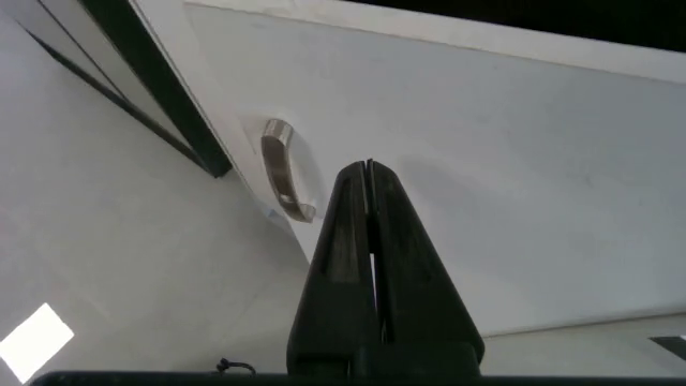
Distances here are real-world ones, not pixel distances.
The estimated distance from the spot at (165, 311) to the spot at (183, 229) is 9.3 inches.
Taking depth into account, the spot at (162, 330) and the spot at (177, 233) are 10.9 inches apart.
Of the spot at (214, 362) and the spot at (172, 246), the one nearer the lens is the spot at (214, 362).
